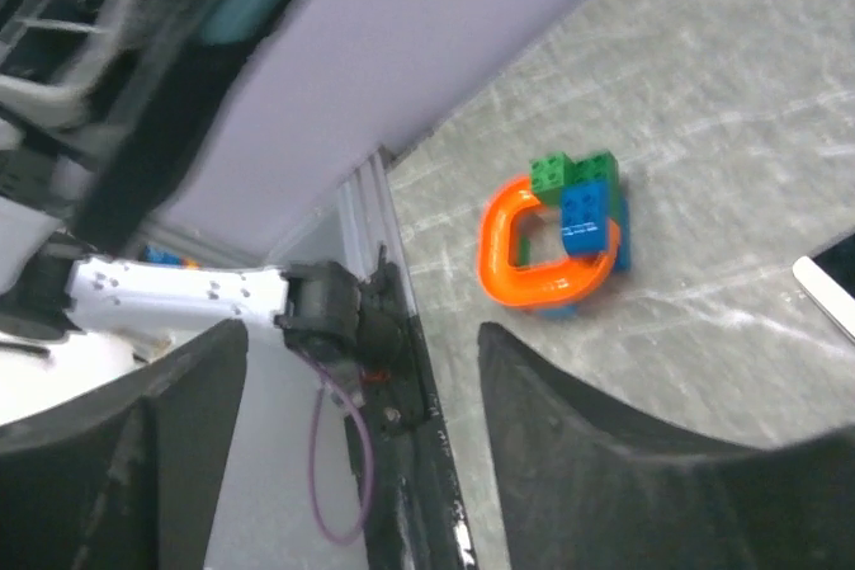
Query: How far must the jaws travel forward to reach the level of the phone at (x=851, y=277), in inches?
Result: 5.2 inches
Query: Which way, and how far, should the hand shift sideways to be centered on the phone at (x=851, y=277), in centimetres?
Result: 30.0 centimetres to the right
